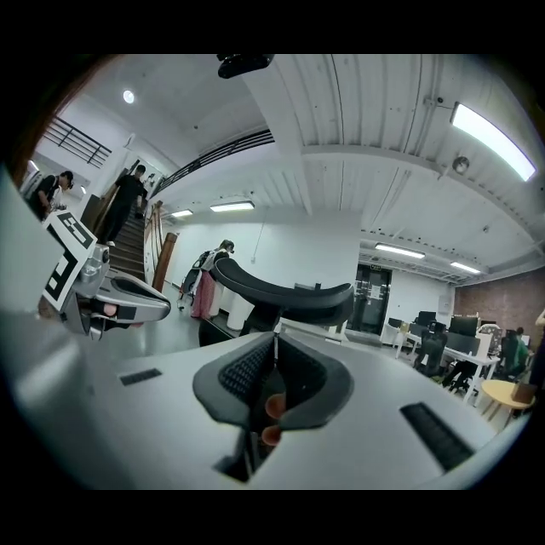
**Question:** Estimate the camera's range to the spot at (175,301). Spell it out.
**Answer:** two hundred forty-five centimetres

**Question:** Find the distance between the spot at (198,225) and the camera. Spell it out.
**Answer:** three hundred sixty centimetres

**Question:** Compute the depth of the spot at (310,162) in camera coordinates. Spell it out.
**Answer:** one hundred forty-four centimetres

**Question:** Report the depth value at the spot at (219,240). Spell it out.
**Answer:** three hundred eight centimetres

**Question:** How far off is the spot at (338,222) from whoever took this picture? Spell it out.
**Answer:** two hundred fifteen centimetres

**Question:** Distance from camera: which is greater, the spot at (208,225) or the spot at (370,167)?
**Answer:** the spot at (208,225)

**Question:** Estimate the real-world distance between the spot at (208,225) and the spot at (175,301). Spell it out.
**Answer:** two hundred twenty-seven centimetres

